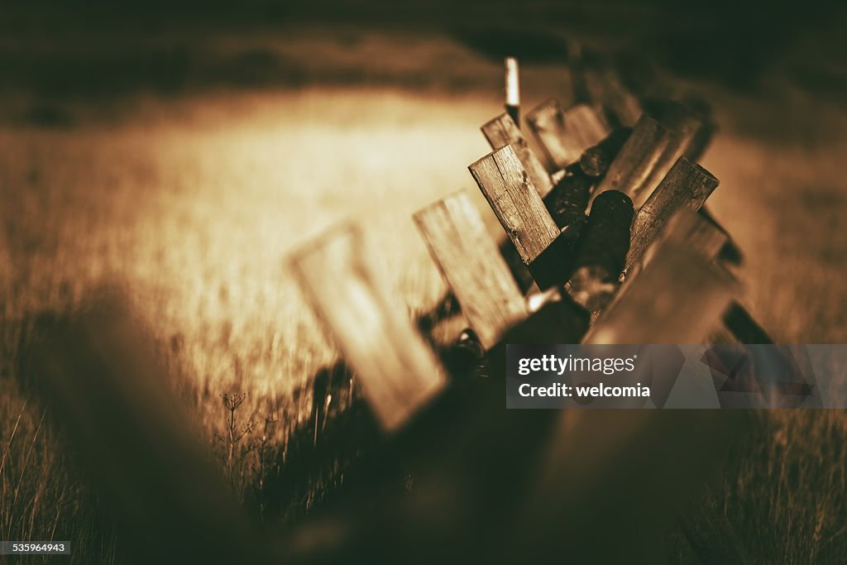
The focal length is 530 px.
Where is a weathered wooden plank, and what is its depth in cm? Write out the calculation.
Pixel: (368, 325)
Opposite edges: (318, 239), (416, 409)
Apparent span = sqrt((416 - 318)^2 + (409 - 239)^2) = 196 px
Physical span ≈ 38.0 cm
Depth = focal length * physical span / apparent span = 530 * 38.0 / 196 = 102.8 cm
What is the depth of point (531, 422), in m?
0.743
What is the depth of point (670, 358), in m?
0.775
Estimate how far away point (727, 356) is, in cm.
109.2
